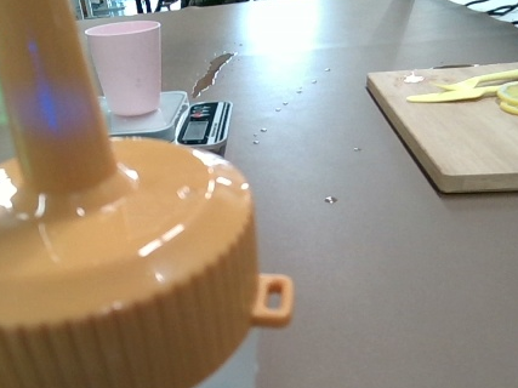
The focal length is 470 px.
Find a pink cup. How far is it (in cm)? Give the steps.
Position in the image: (124, 47)
Endpoints: (122, 22), (125, 116)
Apparent span = sqrt((125 - 122)^2 + (116 - 22)^2) = 94 px
Physical span ≈ 10.0 cm
Distance = focal length * physical span / apparent span = 470 * 10.0 / 94 = 50.0 cm
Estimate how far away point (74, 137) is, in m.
0.072
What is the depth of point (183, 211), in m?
0.075
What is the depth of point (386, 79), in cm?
60.1
